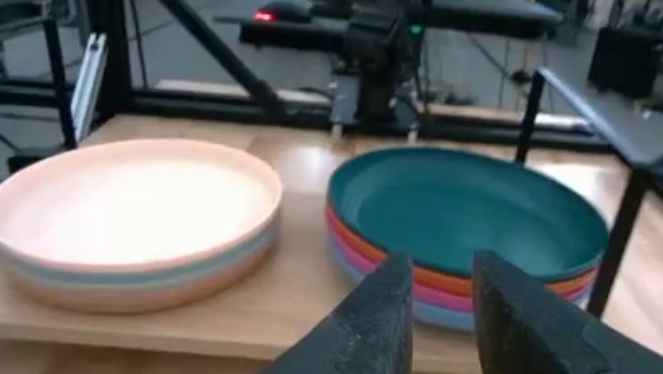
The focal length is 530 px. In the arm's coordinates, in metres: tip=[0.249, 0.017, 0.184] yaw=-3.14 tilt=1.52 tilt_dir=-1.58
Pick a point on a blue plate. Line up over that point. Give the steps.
Blue plate: pixel (439, 203)
Spot straight below the gripper: below the image
Error right in the image ≈ 0.035 m
Error up in the image ≈ 0.286 m
Image right, in the arm's axes = (cos(yaw), sin(yaw)) = (cos(-3.14), sin(-3.14)) = (-1.000, -0.002)
Image up, in the arm's axes = (-sin(yaw), cos(yaw)) = (0.002, -1.000)
Move = error right · image right + error up · image up = 0.035 · (-1.000, -0.002) + 0.286 · (0.002, -1.000) = (-0.034, -0.286) m
Goal = tip + move = (0.249, 0.017) + (-0.034, -0.286) = (0.215, -0.269) m
Length of the move = √((-0.034)² + (-0.286)²) = 0.288 m
Lined up before the move (within 0.02 m)? 0.288 ≥ 0.02, so no
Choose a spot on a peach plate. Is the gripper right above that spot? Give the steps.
Peach plate: pixel (126, 208)
Spot straight below the gripper: below the image
Error right in the image ≈ -0.204 m
Error up in the image ≈ 0.264 m
Image right, in the arm's axes = (cos(yaw), sin(yaw)) = (cos(-3.14), sin(-3.14)) = (-1.000, -0.002)
Image up, in the arm's axes = (-sin(yaw), cos(yaw)) = (0.002, -1.000)
Move = error right · image right + error up · image up = -0.204 · (-1.000, -0.002) + 0.264 · (0.002, -1.000) = (0.205, -0.264) m
Goal = tip + move = (0.249, 0.017) + (0.205, -0.264) = (0.454, -0.247) m
Length of the move = √(0.205² + (-0.264)²) = 0.334 m
Lined up (within 0.02 m)? 0.334 ≥ 0.02, so no
